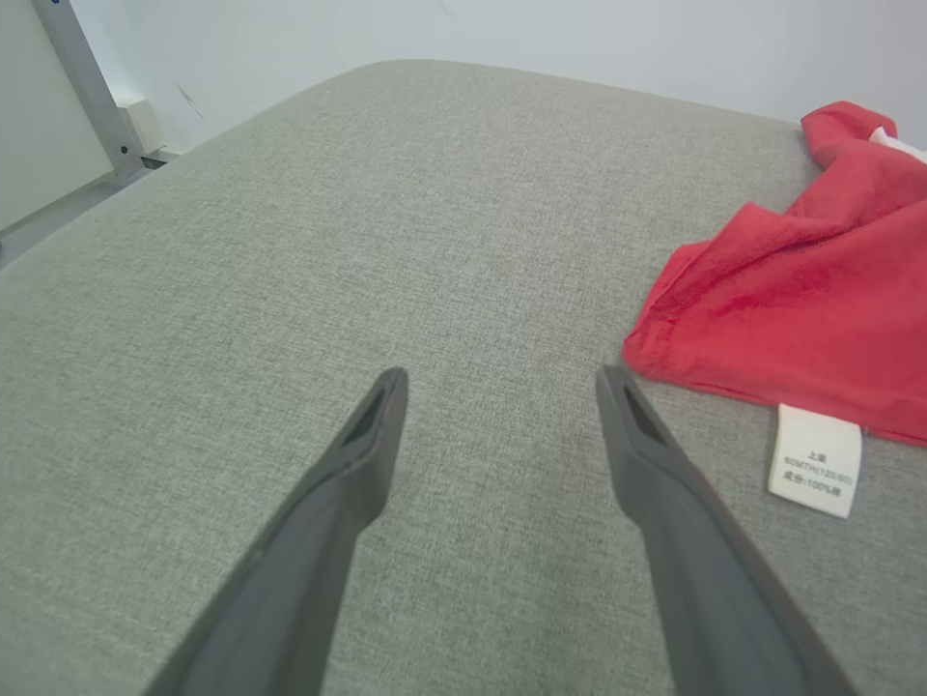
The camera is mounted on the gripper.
<question>For my lab report, what is the width of the white label? Report lengths in cm. Just the number.</question>
<answer>2.9</answer>
